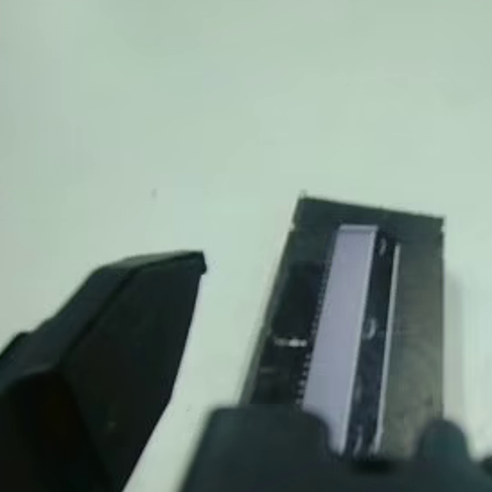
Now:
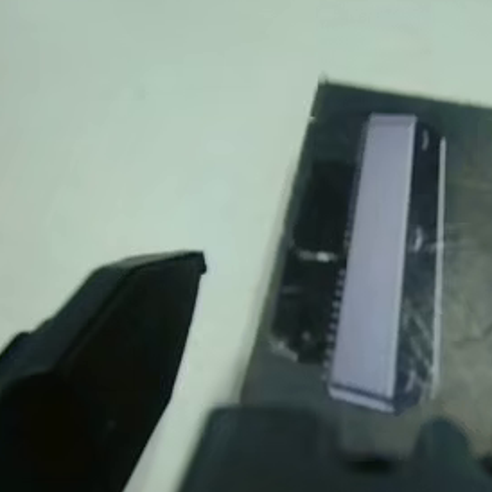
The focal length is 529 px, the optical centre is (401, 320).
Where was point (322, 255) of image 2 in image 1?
[293, 342]
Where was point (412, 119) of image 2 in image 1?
[373, 228]
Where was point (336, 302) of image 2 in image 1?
[302, 381]
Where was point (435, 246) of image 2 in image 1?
[385, 335]
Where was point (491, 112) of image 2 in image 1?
[439, 221]
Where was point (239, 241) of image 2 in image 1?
[229, 326]
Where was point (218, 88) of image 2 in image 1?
[218, 195]
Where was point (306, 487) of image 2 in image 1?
on the gripper
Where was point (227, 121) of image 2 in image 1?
[224, 222]
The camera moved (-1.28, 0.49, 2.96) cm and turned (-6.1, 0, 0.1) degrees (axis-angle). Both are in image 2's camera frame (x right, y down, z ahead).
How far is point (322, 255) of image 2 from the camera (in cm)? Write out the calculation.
Match in image 1: (293, 342)
Lens distortion: small
With the camera's turn undone = (293, 342) rotated by (6.1, 0, -0.1) degrees = (293, 286)
Disparity in y = 286 - 255 = 31 px
Pixels from centre = 286 - 320 = -34 px
Depth = (focal length * move down - pixels from centre * move ahead) / disparity = (529 * 0.49 - (-34) * 2.96) / 31 = (259.21 - (-100.64)) / 31 = 359.85 / 31 = 11.6 cm
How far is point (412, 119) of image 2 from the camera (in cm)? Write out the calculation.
Match in image 1: (373, 228)
Lens distortion: small
With the camera's turn undone = (373, 228) rotated by (6.1, 0, -0.1) degrees = (372, 169)
Disparity in y = 169 - 119 = 50 px
Pixels from centre = 169 - 320 = -151 px
Depth = (focal length * move down - pixels from centre * move ahead) / disparity = (529 * 0.49 - (-151) * 2.96) / 50 = (259.21 - (-446.96)) / 50 = 706.17 / 50 = 14.1 cm
